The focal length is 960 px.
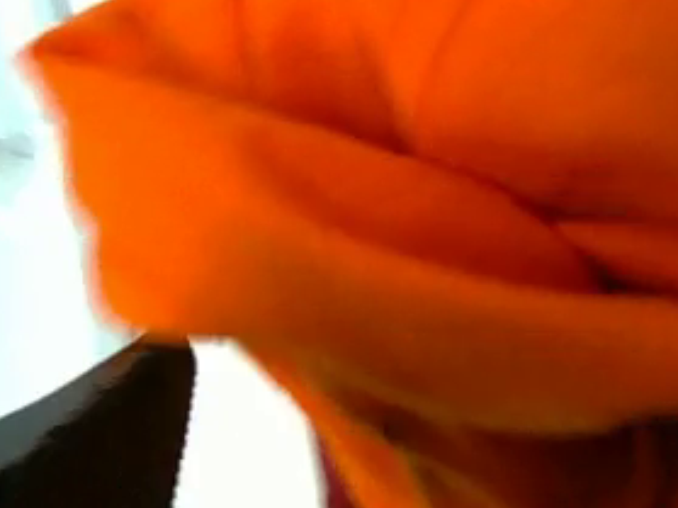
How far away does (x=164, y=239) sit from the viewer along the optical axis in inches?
4.71

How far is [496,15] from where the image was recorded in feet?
0.367

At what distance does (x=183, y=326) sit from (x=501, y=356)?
39 millimetres

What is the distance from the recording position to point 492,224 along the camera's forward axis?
0.366ft

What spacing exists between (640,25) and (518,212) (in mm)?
26

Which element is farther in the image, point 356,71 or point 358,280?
point 356,71

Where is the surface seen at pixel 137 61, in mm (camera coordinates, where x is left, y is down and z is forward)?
(30, -29, 146)

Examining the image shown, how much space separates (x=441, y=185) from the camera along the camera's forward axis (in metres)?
0.113

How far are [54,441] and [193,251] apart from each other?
0.027m

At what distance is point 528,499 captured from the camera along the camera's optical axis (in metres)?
0.131

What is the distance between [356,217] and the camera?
0.113 metres

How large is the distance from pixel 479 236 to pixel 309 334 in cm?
2.3

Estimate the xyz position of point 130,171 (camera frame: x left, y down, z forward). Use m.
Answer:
(0.027, -0.011, 0.126)

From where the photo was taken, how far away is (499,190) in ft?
0.371

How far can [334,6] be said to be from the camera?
0.132 metres

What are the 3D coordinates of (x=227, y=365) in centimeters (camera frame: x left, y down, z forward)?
(4.4, 4.4, 38.9)

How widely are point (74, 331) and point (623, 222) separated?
1.133 ft

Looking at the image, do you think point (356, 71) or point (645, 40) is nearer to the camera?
point (645, 40)

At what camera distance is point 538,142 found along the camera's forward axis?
4.32 inches

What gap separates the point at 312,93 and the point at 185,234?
0.094ft
